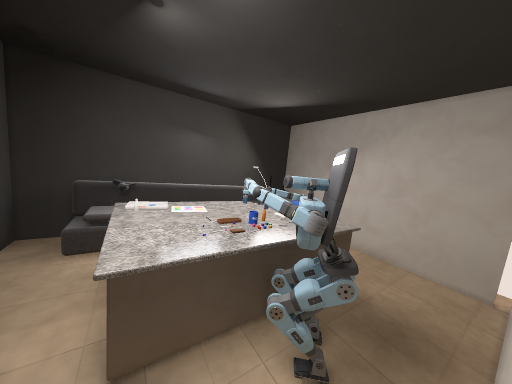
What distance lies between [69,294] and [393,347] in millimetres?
2918

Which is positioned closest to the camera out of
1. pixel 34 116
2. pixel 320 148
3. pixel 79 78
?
pixel 34 116

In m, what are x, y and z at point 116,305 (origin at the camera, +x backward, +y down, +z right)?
(-1.079, 0.649, -0.798)

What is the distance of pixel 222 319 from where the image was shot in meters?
1.51

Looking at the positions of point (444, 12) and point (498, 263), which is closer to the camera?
point (444, 12)

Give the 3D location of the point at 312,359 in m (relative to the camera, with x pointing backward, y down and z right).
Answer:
(-1.253, 1.113, 0.375)

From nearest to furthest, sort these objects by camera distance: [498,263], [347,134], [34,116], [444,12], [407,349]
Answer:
[444,12]
[407,349]
[498,263]
[34,116]
[347,134]

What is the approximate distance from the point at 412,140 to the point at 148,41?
12.410ft

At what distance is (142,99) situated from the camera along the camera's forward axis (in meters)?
3.22

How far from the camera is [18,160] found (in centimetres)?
256.6

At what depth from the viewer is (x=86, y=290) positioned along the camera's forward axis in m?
1.85

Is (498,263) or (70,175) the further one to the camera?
(70,175)

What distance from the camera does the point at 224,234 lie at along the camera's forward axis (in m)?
1.68

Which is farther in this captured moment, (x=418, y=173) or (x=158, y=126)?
(x=158, y=126)

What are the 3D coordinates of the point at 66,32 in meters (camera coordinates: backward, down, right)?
(-2.017, -1.705, -2.026)

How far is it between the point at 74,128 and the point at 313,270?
377.0 centimetres

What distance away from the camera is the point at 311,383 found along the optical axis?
122.9 cm

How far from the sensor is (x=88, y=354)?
1.27 meters

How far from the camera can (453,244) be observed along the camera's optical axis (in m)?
2.54

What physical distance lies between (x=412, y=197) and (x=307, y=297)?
9.157 ft

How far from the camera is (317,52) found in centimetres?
192.7

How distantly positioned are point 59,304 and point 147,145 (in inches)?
98.51

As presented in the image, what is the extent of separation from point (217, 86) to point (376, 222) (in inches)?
139.65
